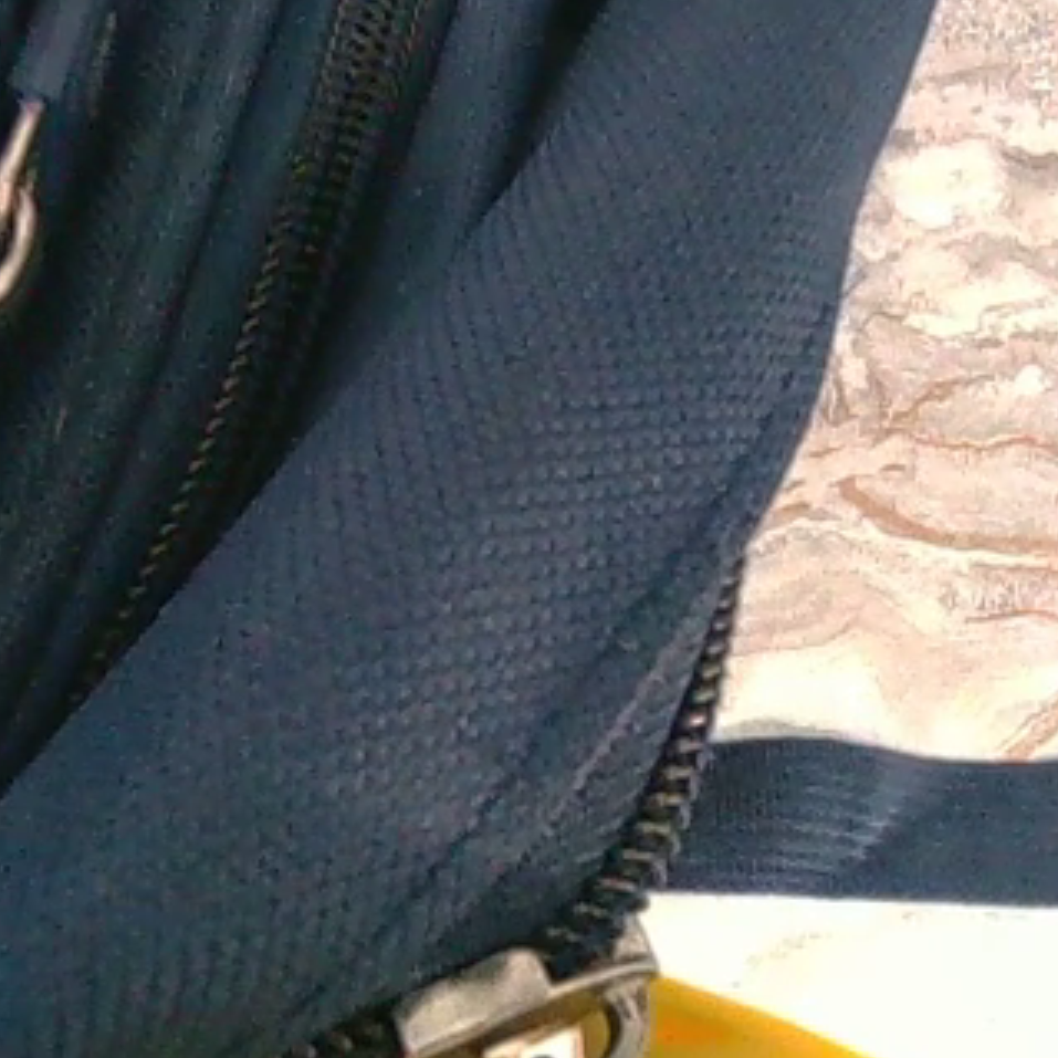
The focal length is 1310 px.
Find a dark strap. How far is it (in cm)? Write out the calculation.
Location: (804, 817)
Endpoints: (963, 900), (966, 764)
Span in the image = sqrt((966 - 963)**2 + (900 - 764)**2) = 136 px
Real span ~ 2.0 cm
Distance = focal length * real span / span in the image = 1310 * 2.0 / 136 = 19.3 cm
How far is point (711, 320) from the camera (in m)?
0.088
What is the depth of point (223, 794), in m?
0.068
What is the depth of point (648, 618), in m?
0.079
